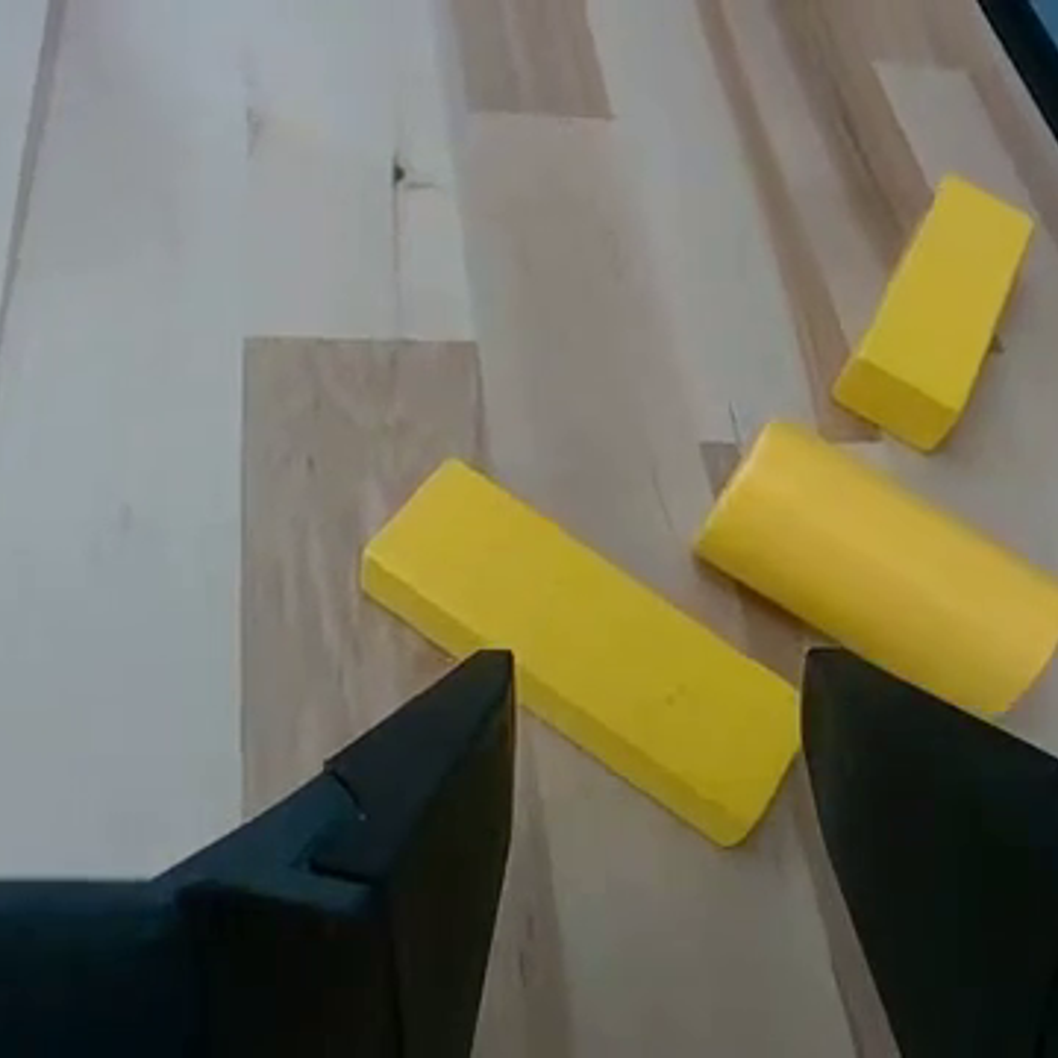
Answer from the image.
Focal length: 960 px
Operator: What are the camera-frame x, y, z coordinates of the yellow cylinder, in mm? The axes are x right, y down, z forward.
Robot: (53, 5, 158)
